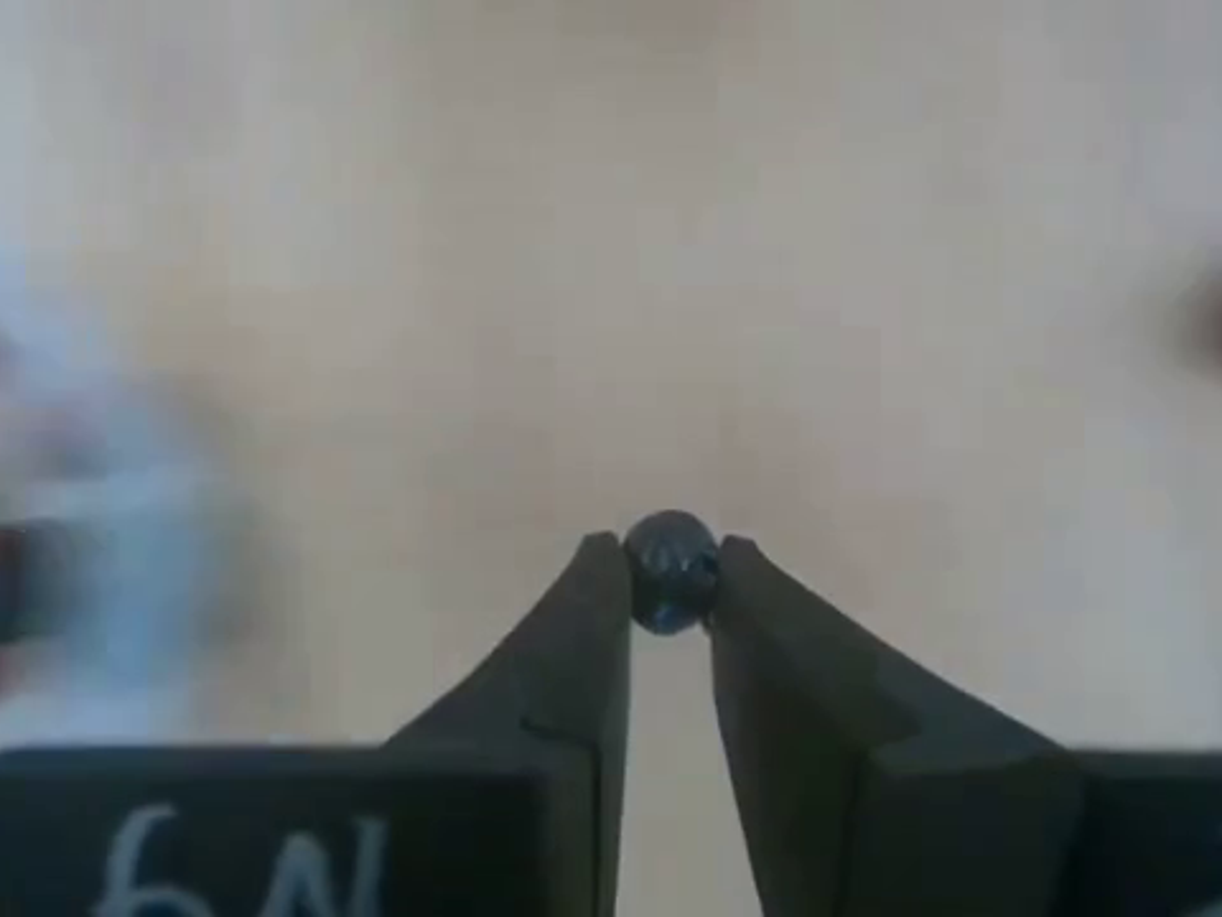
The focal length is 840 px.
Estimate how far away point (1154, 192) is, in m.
0.183
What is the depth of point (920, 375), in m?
0.187
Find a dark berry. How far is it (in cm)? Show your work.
Pixel: (670, 571)
Endpoints: (666, 513), (682, 627)
Span in the image = √((682 - 666)² + (627 - 513)²) = 115 px
Physical span ≈ 1.5 cm
Distance from the camera = focal length · physical span / span in the image = 840 · 1.5 / 115 = 11.0 cm
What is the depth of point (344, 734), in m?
0.199
